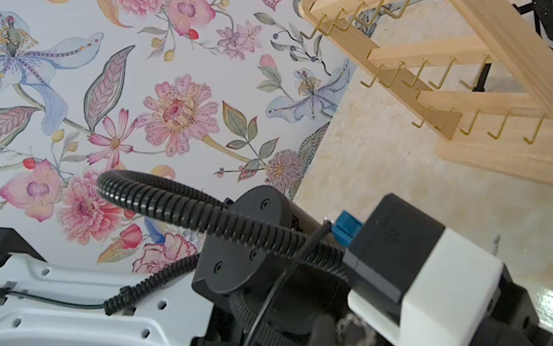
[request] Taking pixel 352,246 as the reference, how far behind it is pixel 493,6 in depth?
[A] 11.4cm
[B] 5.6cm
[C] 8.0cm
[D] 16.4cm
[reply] A
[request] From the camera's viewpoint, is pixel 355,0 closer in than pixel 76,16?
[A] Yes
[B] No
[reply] A
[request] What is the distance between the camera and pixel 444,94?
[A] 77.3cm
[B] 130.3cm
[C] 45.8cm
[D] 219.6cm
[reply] C
